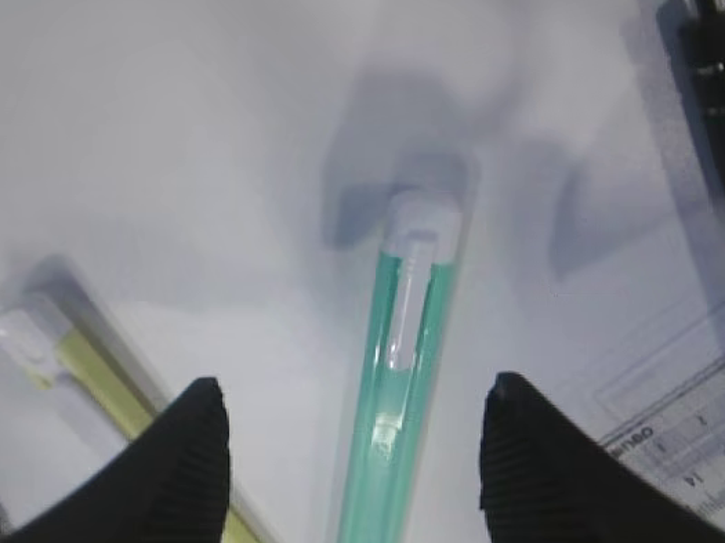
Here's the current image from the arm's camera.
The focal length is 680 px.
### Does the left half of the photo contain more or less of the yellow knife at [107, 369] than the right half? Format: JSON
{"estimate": "more"}

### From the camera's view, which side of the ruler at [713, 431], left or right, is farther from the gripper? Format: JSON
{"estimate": "right"}

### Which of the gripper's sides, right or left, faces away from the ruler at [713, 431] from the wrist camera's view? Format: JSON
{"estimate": "left"}

